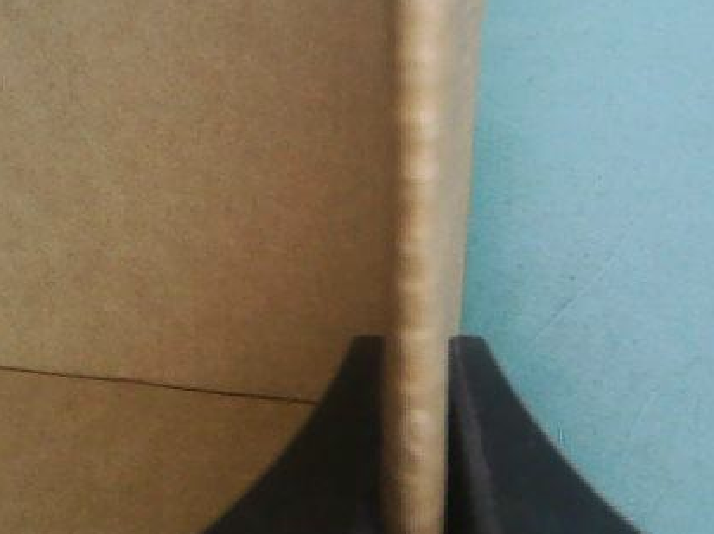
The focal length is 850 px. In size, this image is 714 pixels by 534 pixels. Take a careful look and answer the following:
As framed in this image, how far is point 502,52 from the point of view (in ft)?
1.080

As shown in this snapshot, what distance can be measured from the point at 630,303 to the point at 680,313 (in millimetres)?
18

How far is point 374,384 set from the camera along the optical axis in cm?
10.4

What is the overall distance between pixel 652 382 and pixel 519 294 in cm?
5.6

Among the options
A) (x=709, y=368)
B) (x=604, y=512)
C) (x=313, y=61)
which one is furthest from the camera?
(x=709, y=368)

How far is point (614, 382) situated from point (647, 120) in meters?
0.100

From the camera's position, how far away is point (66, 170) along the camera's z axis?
17.9 cm

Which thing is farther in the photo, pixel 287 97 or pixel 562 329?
pixel 562 329

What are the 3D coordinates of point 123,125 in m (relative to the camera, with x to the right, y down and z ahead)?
(-0.047, -0.029, 0.173)

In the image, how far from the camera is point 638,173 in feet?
1.040

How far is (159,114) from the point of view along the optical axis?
0.171 meters

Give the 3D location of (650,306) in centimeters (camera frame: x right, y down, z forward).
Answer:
(10.7, 1.5, 31.0)

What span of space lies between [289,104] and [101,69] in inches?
1.47

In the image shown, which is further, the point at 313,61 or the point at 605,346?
the point at 605,346

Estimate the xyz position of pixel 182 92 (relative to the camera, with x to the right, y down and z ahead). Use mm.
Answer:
(-34, -34, 168)

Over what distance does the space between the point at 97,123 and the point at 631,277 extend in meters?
0.209

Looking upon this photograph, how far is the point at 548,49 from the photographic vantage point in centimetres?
32.7

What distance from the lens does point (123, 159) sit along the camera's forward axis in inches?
6.93

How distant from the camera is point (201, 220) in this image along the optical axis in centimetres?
18.0

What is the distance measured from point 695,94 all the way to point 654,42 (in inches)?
1.02

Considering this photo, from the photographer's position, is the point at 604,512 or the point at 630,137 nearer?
the point at 604,512

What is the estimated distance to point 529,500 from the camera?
3.18 inches

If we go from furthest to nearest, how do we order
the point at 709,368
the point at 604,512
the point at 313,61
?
the point at 709,368, the point at 313,61, the point at 604,512
